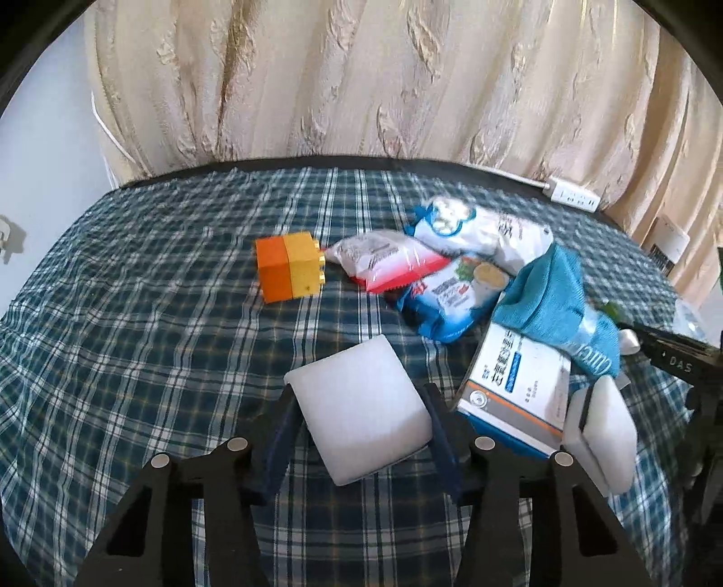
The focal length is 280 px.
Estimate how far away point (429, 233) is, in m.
0.199
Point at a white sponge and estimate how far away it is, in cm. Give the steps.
Position in the image: (365, 412)
Endpoints: (310, 432), (412, 383)
Span in pixels = √((412 − 310)² + (432 − 383)²) = 113 px
Physical span ≈ 4.2 cm
Distance = focal length × physical span ÷ span in pixels = 280 × 4.2 ÷ 113 = 10.4 cm
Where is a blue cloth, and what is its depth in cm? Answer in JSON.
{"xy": [543, 304], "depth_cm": 13.1}
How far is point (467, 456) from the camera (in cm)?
6.8
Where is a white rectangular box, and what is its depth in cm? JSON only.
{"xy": [513, 392], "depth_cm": 12.4}
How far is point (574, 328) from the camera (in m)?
0.127
